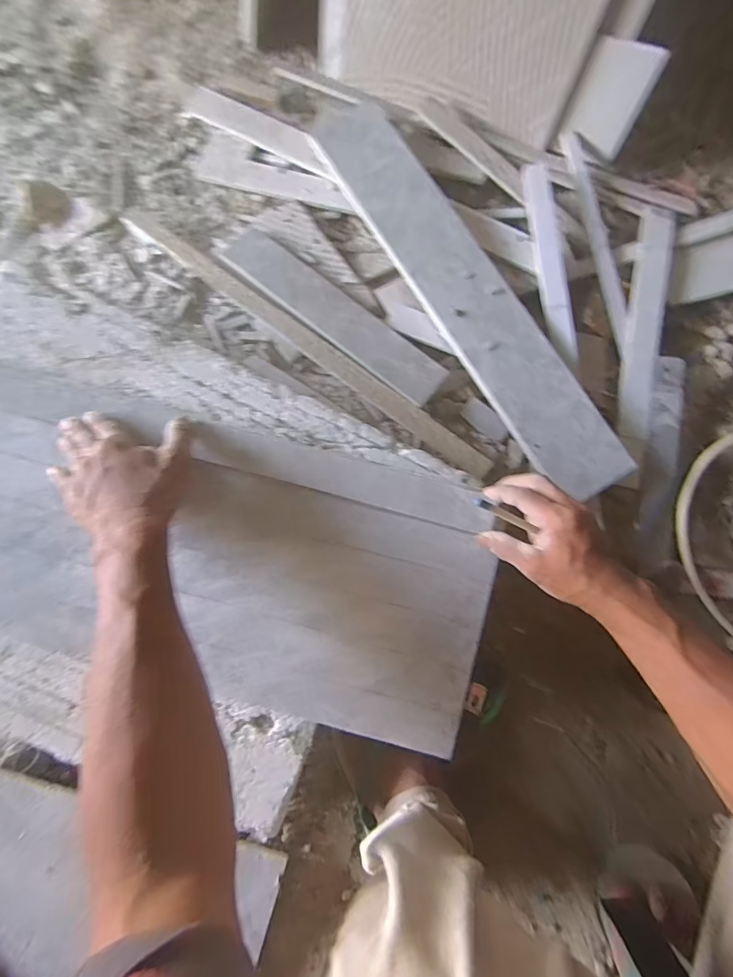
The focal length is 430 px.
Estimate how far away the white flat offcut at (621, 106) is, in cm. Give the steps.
Opposite edges: (657, 46), (600, 158)
True span: about 16.5 cm
Span in pixels = sqrt((657 - 600)^2 + (158 - 46)^2) = 126 px
Distance from the camera = focal length * true span / span in pixels = 430 * 16.5 / 126 = 56.3 cm
